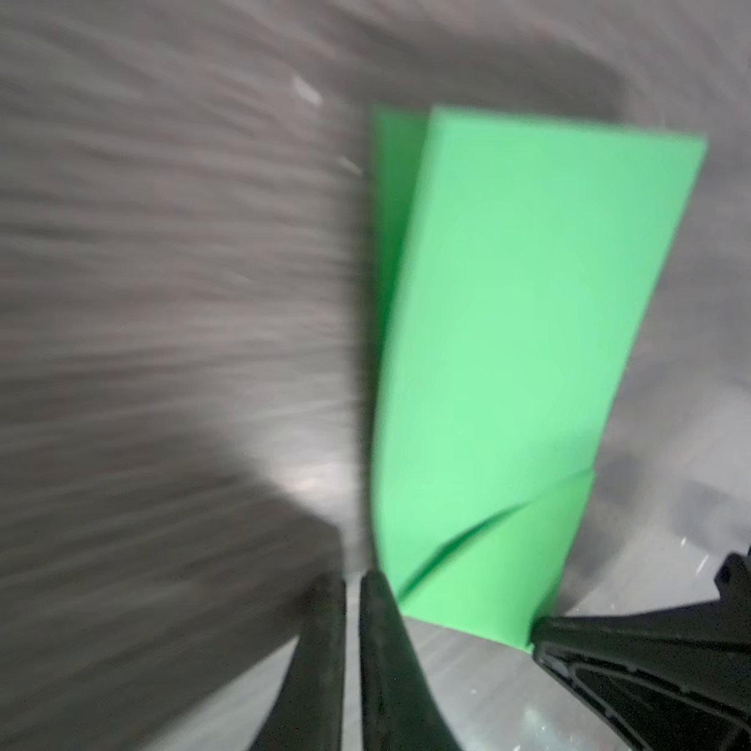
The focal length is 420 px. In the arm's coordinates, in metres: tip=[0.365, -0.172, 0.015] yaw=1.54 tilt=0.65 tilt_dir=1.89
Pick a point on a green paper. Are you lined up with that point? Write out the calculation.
Green paper: at (528, 212)
Going straight down, the gripper lands at: (333, 589)
Offset right in the image ≈ 0.030 m
Offset up in the image ≈ 0.078 m
Image right, in the arm's axes = (cos(yaw), sin(yaw)) = (cos(1.54), sin(1.54)) = (0.031, 1.000)
Image up, in the arm's axes = (-sin(yaw), cos(yaw)) = (-1.000, 0.031)
Move = offset right × image right + offset up × image up = 0.030 × (0.031, 1.000) + 0.078 × (-1.000, 0.031) = (-0.077, 0.032) m
Target = tip + move = (0.365, -0.172) + (-0.077, 0.032) = (0.288, -0.140) m
Distance to move = √((-0.077)² + 0.032²) = 0.083 m
Lined up (within 0.02 m)? 0.083 ≥ 0.02, so no
